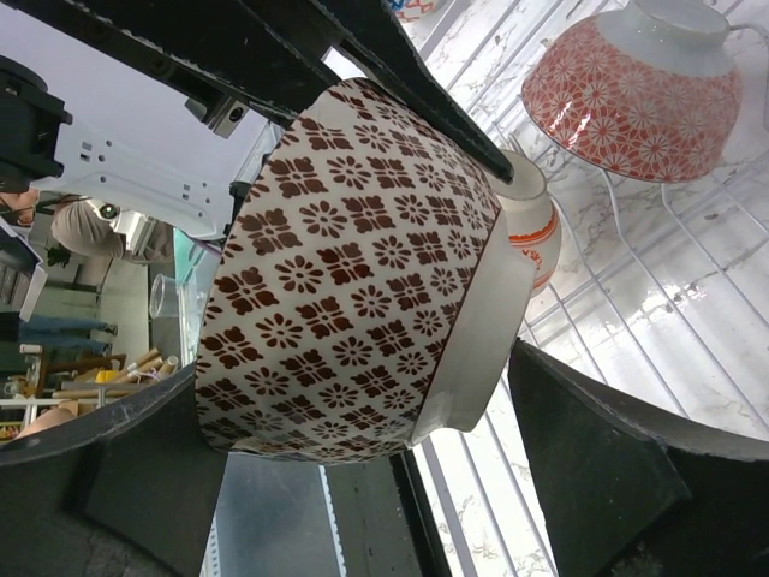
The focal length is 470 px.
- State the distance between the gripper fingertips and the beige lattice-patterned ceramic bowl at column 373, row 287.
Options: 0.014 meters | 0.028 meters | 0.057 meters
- 0.057 meters
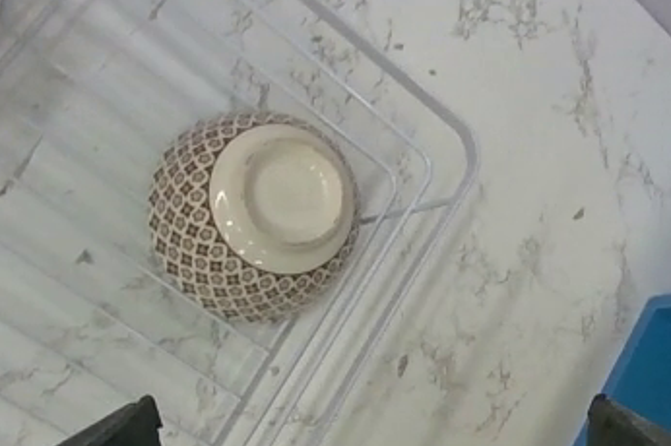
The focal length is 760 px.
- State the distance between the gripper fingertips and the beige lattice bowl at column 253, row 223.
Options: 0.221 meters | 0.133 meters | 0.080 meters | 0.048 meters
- 0.221 meters
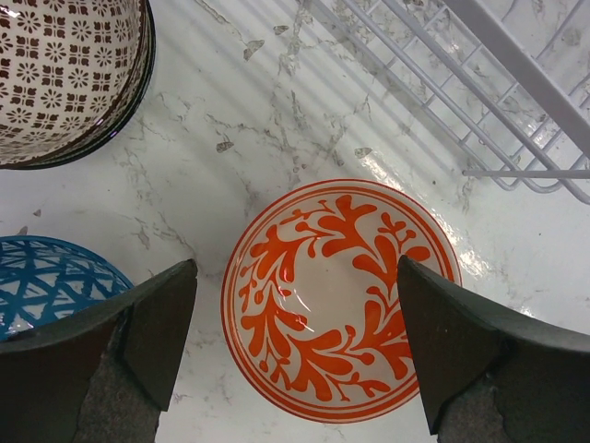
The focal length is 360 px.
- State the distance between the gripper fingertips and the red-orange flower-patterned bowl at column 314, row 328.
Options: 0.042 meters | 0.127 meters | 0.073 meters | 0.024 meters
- 0.073 meters
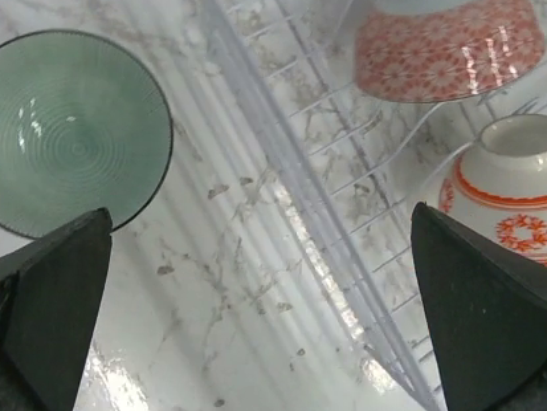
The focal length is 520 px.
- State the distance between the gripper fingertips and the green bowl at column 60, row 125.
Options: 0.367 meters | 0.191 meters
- 0.191 meters
